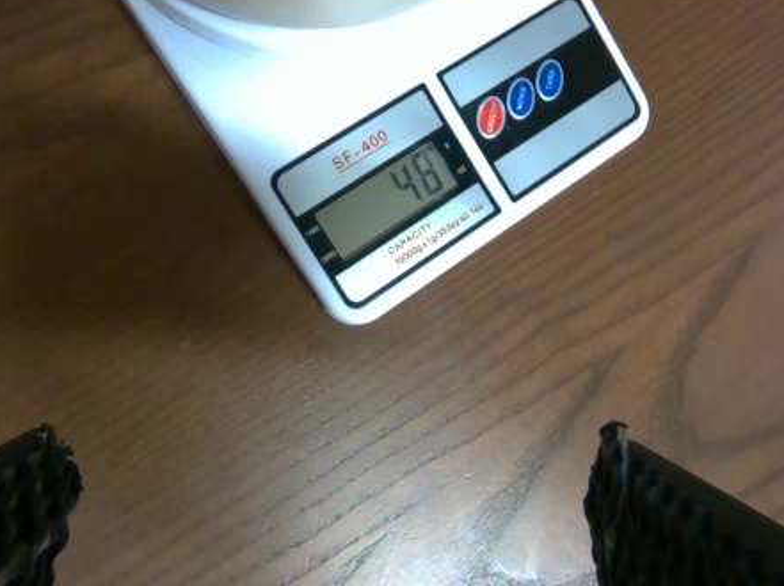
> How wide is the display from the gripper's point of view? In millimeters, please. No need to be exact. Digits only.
20
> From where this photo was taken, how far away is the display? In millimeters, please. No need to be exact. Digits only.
205
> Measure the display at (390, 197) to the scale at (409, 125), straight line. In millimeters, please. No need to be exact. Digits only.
28
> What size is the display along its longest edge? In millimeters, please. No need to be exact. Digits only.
51
